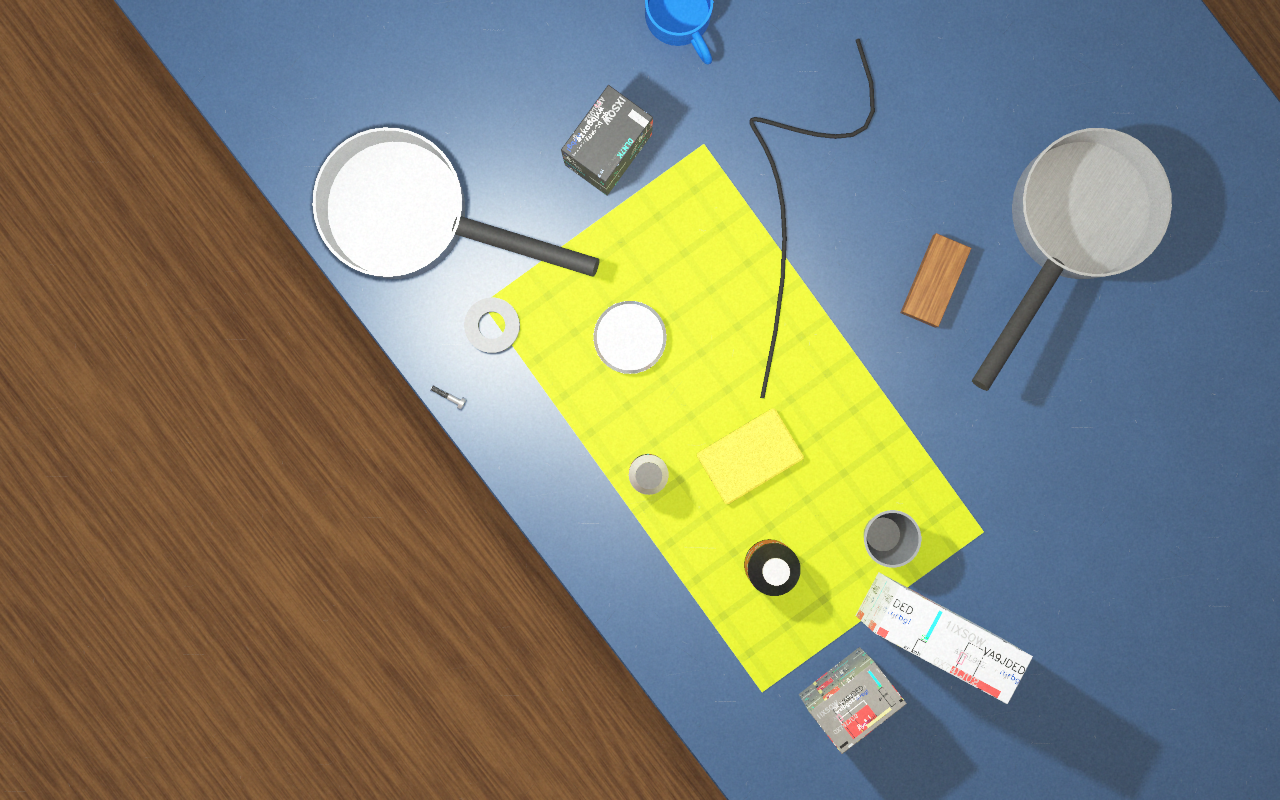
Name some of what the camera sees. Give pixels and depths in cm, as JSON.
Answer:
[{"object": "cup", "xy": [892, 538], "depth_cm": 279.5}]

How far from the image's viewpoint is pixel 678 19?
2.801 metres

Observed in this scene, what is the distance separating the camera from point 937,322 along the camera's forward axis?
9.087ft

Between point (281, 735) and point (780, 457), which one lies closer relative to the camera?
point (780, 457)

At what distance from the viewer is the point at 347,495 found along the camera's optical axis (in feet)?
11.583

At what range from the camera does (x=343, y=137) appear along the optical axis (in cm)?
280.2

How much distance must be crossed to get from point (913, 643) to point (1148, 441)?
44.1 cm

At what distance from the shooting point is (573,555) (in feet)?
9.185

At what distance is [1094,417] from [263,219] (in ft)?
4.424

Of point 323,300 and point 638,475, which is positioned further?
point 323,300

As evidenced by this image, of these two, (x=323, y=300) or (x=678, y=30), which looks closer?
(x=678, y=30)

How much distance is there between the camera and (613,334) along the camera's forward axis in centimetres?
276.4

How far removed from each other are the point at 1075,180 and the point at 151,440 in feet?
4.832

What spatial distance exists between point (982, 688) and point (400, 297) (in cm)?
81.7

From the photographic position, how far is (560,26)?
2.804 metres

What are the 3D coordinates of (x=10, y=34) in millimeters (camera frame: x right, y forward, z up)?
(-936, 3534, 544)

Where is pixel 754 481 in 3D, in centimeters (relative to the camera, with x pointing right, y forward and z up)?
(13.4, 277.4, -9.5)

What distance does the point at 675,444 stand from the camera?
2799 millimetres
